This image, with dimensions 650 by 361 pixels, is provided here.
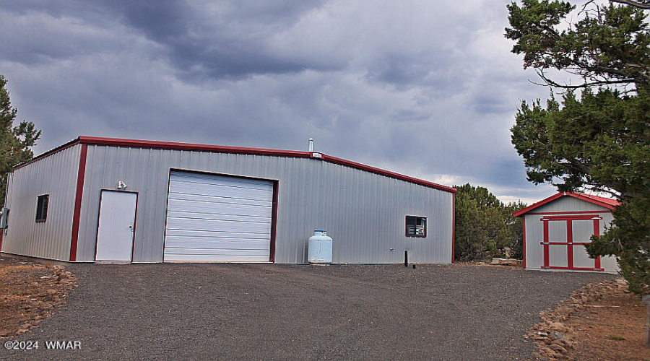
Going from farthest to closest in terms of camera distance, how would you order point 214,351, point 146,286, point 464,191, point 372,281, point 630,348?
1. point 464,191
2. point 372,281
3. point 146,286
4. point 630,348
5. point 214,351

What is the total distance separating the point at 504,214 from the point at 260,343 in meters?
21.3

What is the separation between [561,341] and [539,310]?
8.00ft

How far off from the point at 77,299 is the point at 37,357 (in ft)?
9.94

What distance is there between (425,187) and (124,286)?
49.3 feet

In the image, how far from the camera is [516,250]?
2612 cm

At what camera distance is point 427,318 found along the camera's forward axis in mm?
7402

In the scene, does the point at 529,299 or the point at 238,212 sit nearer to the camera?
the point at 529,299

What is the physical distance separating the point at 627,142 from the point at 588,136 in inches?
29.9

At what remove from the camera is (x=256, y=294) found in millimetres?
8750

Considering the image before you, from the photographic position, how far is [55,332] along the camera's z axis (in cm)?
566

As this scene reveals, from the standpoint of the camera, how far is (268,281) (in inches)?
406

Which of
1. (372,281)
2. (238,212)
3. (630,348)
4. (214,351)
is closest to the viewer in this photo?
(214,351)

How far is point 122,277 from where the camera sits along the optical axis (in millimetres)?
9875

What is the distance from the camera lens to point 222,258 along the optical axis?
1508 centimetres

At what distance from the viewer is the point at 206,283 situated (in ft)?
31.5

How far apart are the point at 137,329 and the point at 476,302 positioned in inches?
238

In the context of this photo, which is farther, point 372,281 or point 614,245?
point 372,281

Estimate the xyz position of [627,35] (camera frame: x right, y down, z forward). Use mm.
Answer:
(5454, -2620, 8836)

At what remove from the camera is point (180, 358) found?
4.91 metres

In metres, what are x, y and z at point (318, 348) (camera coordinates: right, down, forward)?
(-0.08, 1.88, 5.49)

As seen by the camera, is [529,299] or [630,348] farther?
[529,299]

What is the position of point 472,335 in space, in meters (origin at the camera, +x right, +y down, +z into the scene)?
(1.93, 2.02, 6.41)
